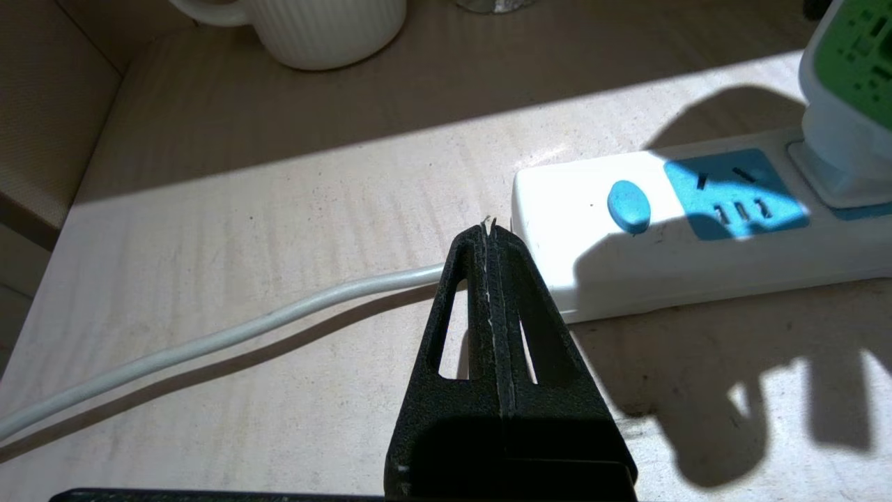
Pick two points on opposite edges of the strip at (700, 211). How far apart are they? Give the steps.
Physical size ≈ 5.1 cm
Edge pixels: (691, 144), (713, 300)
Size in pixels = √((713 − 691)² + (300 − 144)²) = 158 px
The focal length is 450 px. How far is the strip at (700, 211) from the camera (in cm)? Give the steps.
Distance from the camera = focal length × physical size / size in pixels = 450 × 5.1 / 158 = 14.5 cm
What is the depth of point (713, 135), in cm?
19.7
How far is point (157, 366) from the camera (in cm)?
17.3
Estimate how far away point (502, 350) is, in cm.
8.4
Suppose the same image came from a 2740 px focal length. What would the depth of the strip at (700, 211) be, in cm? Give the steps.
Distance from the camera = focal length × physical size / size in pixels = 2740 × 5.1 / 158 = 88.4 cm
